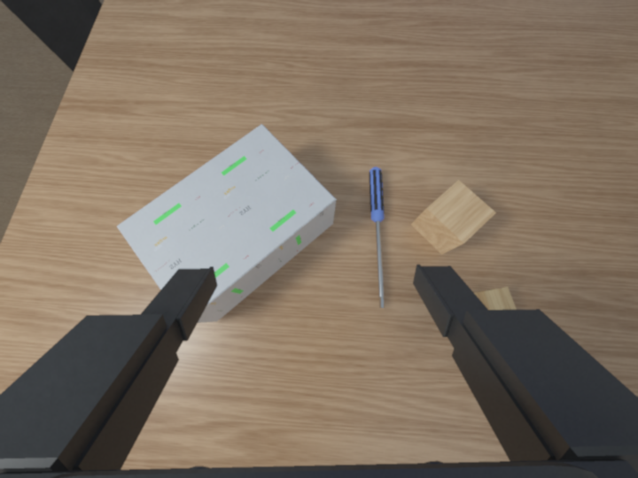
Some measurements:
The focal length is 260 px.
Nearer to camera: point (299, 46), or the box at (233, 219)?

box at (233, 219)

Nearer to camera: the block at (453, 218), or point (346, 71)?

block at (453, 218)

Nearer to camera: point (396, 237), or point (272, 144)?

point (272, 144)

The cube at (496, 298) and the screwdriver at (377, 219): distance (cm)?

12.1

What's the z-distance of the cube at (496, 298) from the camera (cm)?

22.1

